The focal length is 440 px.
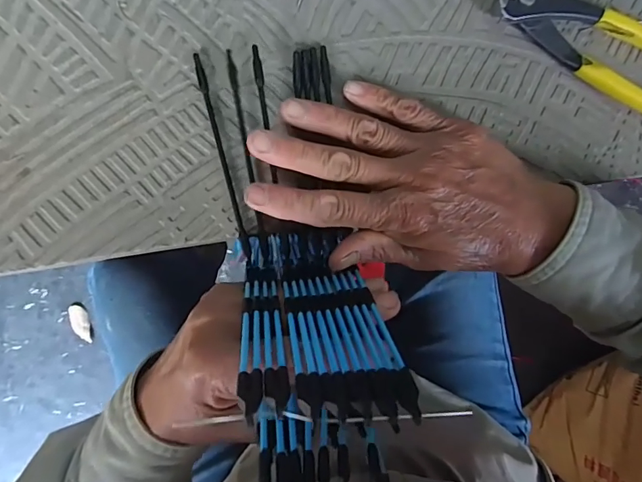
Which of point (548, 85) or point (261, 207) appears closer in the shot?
point (261, 207)

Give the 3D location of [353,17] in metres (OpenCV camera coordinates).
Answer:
(0.019, -0.128, 0.238)

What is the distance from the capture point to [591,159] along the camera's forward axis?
254 mm

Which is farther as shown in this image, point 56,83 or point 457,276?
point 457,276

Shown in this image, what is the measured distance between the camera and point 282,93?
9.45 inches

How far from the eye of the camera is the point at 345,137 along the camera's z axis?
23.0cm

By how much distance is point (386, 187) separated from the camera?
0.23m

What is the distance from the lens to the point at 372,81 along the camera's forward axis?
9.57 inches

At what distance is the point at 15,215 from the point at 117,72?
8.9 cm

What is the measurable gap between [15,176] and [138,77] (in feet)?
0.26

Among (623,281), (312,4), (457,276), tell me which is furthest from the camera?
(457,276)

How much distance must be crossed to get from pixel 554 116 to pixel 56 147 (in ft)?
0.92

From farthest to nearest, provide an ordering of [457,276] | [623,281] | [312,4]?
[457,276]
[312,4]
[623,281]

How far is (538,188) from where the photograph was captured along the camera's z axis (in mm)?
223

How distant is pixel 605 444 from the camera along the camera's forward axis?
2.880ft

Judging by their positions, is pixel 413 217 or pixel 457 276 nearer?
pixel 413 217

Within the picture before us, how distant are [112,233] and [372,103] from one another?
0.508 ft

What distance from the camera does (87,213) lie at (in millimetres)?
239

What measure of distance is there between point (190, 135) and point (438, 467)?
0.957 ft

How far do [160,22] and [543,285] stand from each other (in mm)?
248

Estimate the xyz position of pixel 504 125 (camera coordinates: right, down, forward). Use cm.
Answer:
(11.1, -7.0, 24.9)

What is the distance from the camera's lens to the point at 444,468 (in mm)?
332

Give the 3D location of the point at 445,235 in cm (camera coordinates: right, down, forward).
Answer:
(6.5, -0.3, 22.1)
